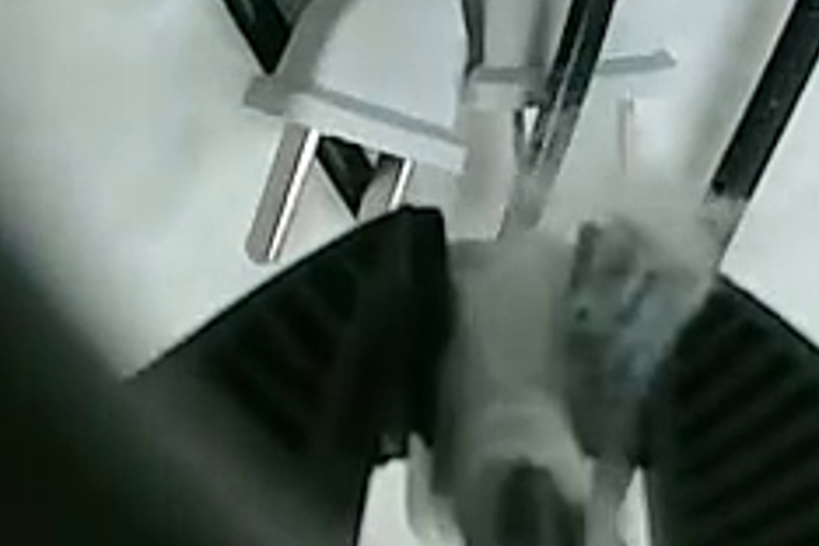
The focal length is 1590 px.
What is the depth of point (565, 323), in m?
0.121
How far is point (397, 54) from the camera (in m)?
0.173
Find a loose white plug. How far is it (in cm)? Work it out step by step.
Position in the image: (372, 54)
Edge pixels: (295, 34), (469, 52)
Apparent size = sqrt((469 - 295)^2 + (52 - 34)^2) = 175 px
Real size ≈ 1.9 cm
Depth = focal length * real size / apparent size = 1590 * 1.9 / 175 = 17.3 cm
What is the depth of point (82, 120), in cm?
18.3
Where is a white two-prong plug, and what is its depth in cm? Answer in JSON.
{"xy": [565, 320], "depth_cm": 12.1}
